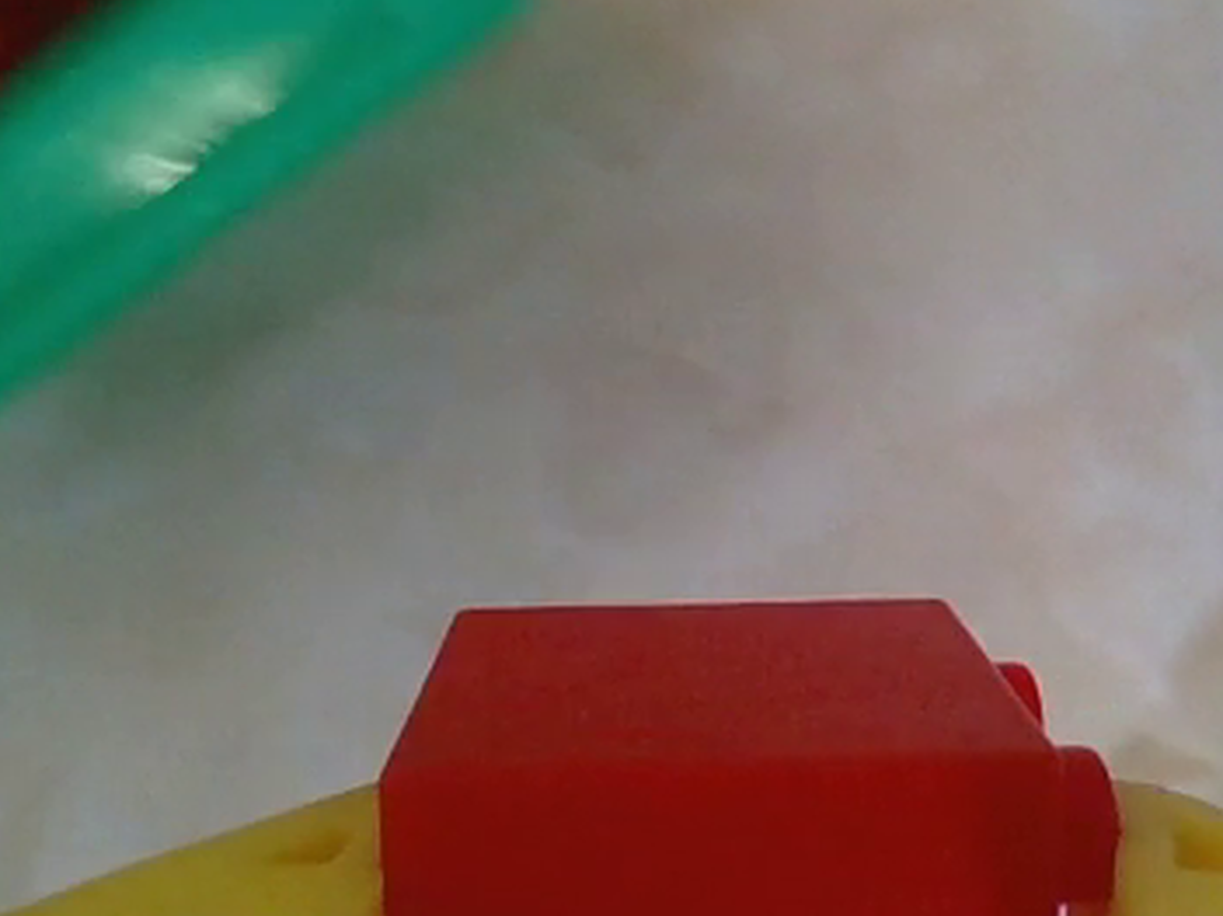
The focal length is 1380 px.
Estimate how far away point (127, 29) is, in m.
0.161
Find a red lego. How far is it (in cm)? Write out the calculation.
Location: (736, 868)
Endpoints: (385, 893), (1106, 893)
Span in pixels = 1106 - 385 = 721 px
Actual span ≈ 4.0 cm
Depth = focal length · actual span / span in pixels = 1380 · 4.0 / 721 = 7.7 cm
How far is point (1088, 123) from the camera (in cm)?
19.1
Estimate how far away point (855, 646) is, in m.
0.100
